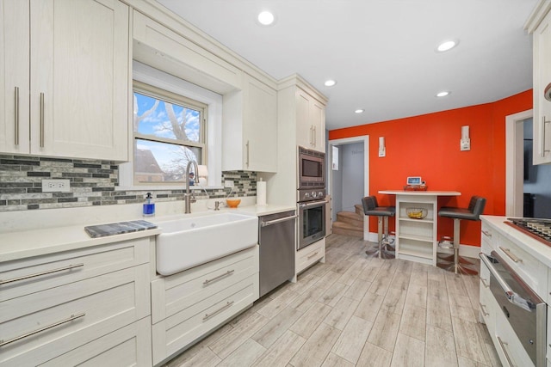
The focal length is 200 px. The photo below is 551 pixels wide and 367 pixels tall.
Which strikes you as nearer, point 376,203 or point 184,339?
point 184,339

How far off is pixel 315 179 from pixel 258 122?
1.08 m

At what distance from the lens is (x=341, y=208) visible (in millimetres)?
5516

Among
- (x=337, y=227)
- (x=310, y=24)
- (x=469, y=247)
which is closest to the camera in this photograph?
(x=310, y=24)

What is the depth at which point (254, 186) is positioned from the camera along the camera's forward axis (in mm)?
2701

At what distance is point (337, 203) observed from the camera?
207 inches

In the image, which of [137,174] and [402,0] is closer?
[402,0]

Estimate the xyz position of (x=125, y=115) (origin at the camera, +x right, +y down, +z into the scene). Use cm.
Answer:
(-101, -46, 133)

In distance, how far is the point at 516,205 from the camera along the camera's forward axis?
9.16 ft

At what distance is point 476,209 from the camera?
244 cm

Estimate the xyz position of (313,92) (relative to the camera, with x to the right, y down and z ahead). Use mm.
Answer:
(523, -1245, 2688)

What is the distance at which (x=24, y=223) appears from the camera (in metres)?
1.16

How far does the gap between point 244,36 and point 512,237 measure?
2.34 meters

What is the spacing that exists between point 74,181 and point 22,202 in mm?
249

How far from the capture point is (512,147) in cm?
278

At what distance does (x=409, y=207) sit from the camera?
3240 millimetres

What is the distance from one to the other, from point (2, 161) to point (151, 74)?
1.15 meters

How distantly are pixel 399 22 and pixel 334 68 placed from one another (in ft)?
2.37

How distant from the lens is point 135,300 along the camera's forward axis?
1.11 m

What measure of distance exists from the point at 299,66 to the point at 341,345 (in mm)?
2610

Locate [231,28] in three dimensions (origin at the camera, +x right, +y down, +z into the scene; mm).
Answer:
(-371, -1295, 1646)

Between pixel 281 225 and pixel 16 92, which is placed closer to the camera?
pixel 16 92

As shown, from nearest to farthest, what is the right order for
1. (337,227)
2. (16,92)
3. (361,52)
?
(16,92), (361,52), (337,227)
